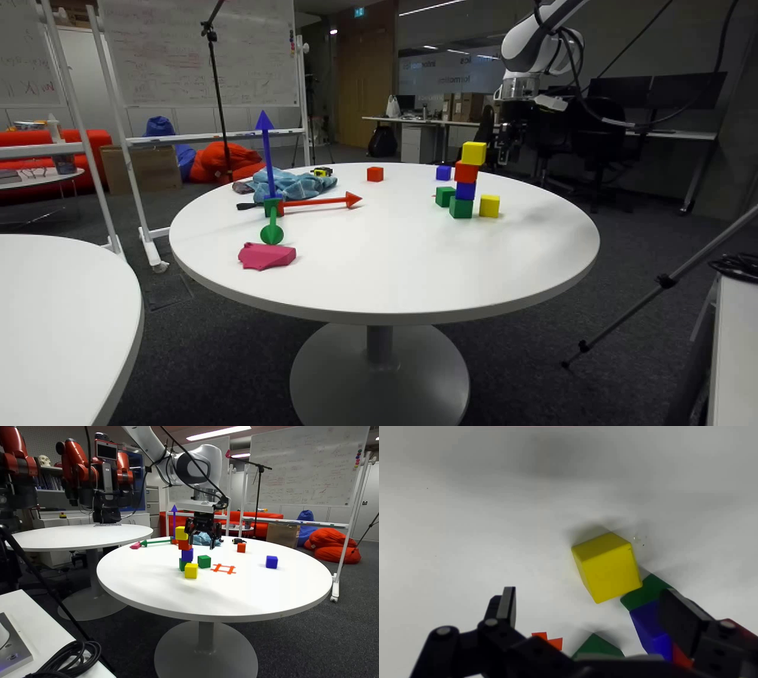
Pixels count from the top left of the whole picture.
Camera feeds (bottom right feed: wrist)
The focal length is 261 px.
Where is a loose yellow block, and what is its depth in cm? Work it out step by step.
Location: (612, 572)
Endpoints: (597, 537), (618, 595)
Apparent size = √((618 - 597)² + (595 - 537)²) = 62 px
Physical size ≈ 6.5 cm
Depth = focal length × physical size / apparent size = 261 × 6.5 / 62 = 27.4 cm
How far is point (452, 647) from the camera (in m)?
0.099
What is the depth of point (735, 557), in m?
0.309
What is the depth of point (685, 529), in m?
0.294
